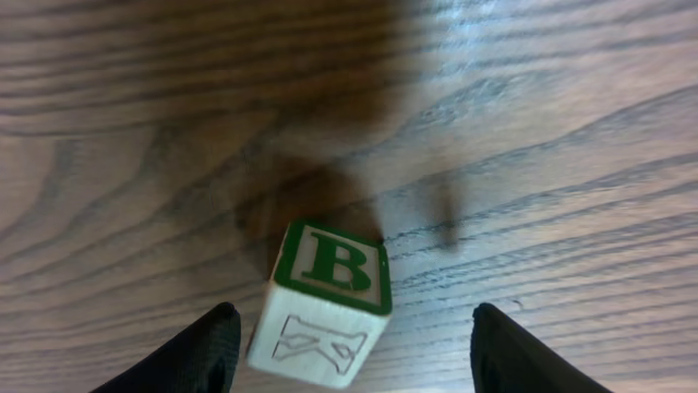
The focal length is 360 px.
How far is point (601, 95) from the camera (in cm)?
8.4
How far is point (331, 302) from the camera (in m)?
0.080
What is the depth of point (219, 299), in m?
0.122
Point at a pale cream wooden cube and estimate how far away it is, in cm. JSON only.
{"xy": [328, 306], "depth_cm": 8.0}
